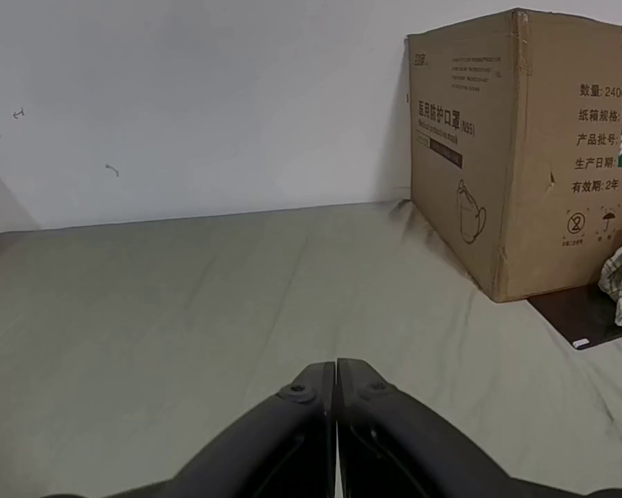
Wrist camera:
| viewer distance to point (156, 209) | 117 cm |
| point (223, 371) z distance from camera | 56 cm |
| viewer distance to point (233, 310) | 70 cm |
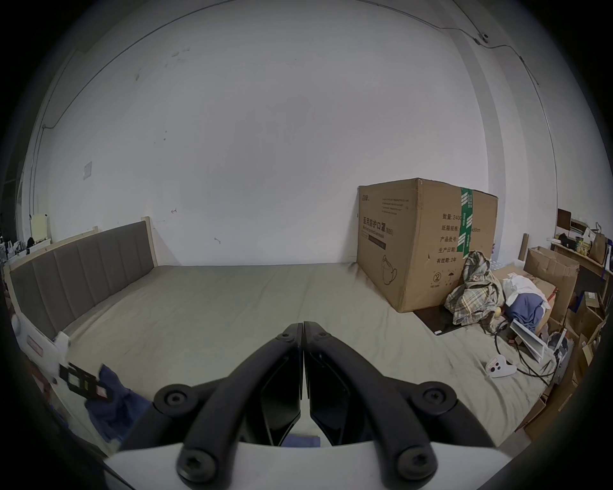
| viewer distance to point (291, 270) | 104 cm |
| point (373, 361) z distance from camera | 40 cm |
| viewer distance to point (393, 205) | 67 cm |
